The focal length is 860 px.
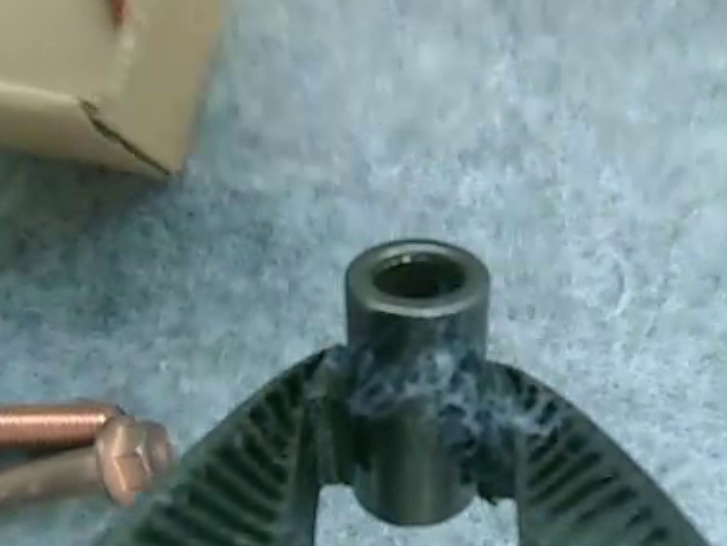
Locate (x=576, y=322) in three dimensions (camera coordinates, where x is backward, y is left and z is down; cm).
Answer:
(-19.5, -4.8, 1.1)

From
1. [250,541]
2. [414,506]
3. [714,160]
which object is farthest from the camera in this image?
[714,160]

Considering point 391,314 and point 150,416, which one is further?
point 150,416

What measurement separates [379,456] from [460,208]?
0.098 m

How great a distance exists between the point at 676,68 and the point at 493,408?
12.4cm

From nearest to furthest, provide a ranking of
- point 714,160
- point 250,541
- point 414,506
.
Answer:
point 250,541
point 414,506
point 714,160

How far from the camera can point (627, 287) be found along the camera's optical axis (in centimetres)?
19.5

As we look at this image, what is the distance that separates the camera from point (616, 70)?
200mm

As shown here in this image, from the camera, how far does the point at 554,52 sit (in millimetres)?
203

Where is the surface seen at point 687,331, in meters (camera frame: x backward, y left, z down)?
(-0.192, -0.074, 0.014)

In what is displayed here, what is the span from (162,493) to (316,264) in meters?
0.110

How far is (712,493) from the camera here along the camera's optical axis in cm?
18.8

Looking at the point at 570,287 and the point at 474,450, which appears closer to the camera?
the point at 474,450

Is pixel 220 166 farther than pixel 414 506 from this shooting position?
Yes

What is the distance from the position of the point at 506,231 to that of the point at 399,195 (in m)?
0.027

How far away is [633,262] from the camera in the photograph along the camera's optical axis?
195 mm

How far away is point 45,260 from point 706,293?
153 mm

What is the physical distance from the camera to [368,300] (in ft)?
0.357

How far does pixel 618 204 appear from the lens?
19.7 centimetres

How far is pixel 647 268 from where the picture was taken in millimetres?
195

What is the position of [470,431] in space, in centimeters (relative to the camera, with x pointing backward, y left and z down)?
(-11.0, -1.4, 2.0)

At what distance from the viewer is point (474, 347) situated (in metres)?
0.110
